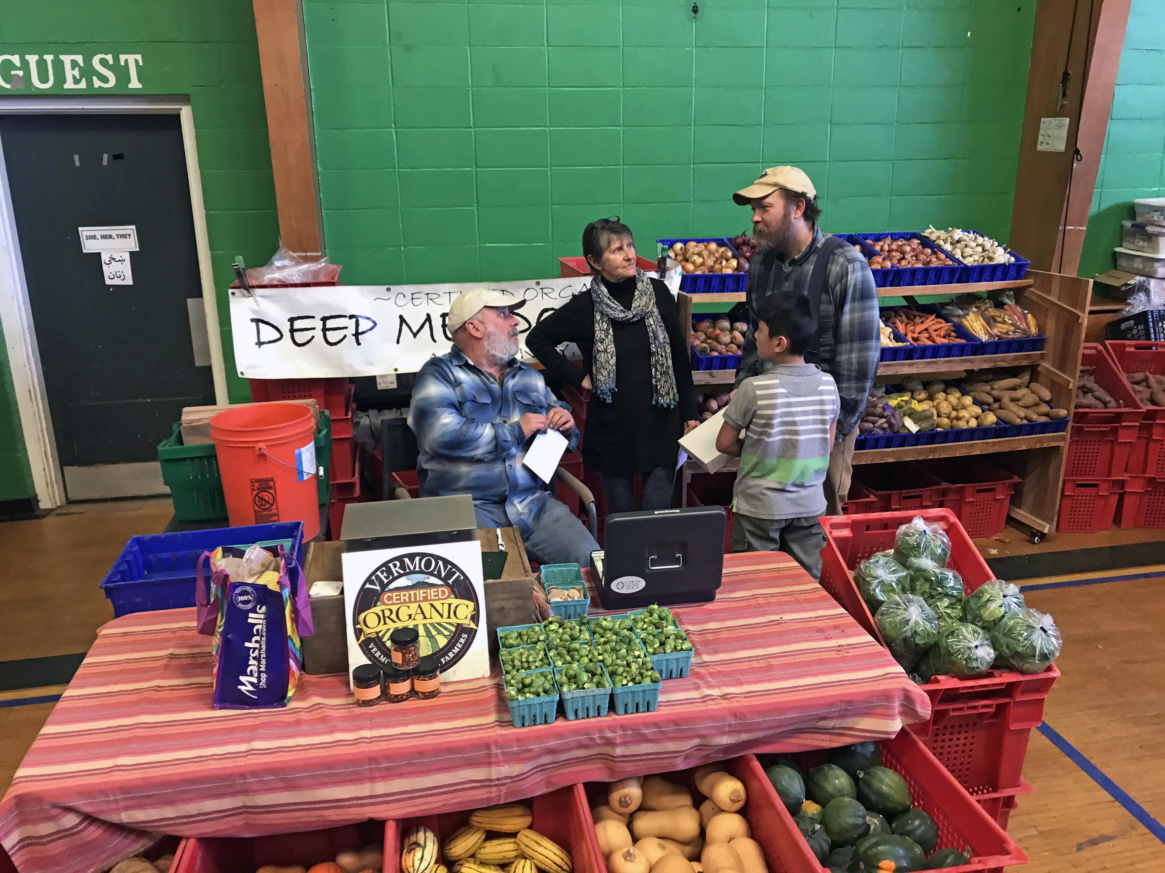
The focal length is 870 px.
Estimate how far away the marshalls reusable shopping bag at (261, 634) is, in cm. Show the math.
Edges: (253, 544), (253, 708)
Real span ≈ 39.0 cm
Apparent span = 708 − 544 = 164 px
Distance = focal length × real span / apparent span = 870 × 39.0 / 164 = 206.9 cm
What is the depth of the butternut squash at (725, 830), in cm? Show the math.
Edges: (705, 830), (750, 830)
Real span ≈ 11.0 cm
Apparent span = 750 − 705 = 45 px
Distance = focal length × real span / apparent span = 870 × 11.0 / 45 = 212.7 cm
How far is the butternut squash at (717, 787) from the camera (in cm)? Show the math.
Edges: (697, 767), (743, 806)
Real span ≈ 14.9 cm
Apparent span = √((743 − 697)² + (806 − 767)²) = 60 px
Distance = focal length × real span / apparent span = 870 × 14.9 / 60 = 216.1 cm
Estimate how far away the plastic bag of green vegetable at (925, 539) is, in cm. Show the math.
Edges: (894, 544), (951, 544)
Real span ≈ 18.6 cm
Apparent span = 951 − 894 = 57 px
Distance = focal length × real span / apparent span = 870 × 18.6 / 57 = 283.9 cm
